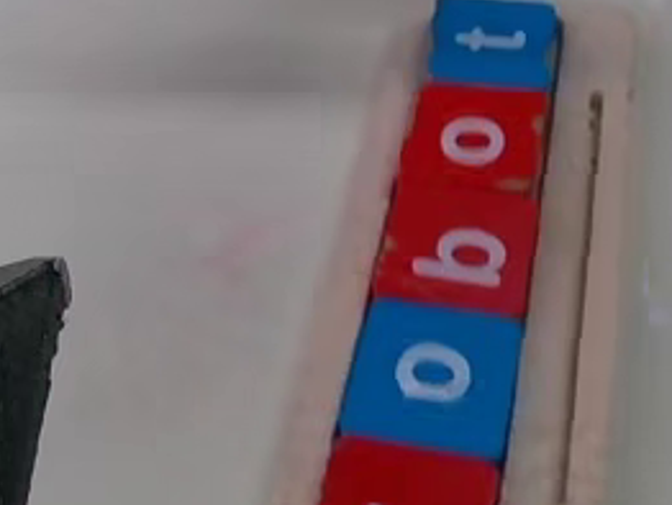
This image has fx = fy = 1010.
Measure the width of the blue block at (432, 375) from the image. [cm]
About 3.1 cm, judging by the image.

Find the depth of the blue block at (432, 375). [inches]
The depth is 7.6 in.

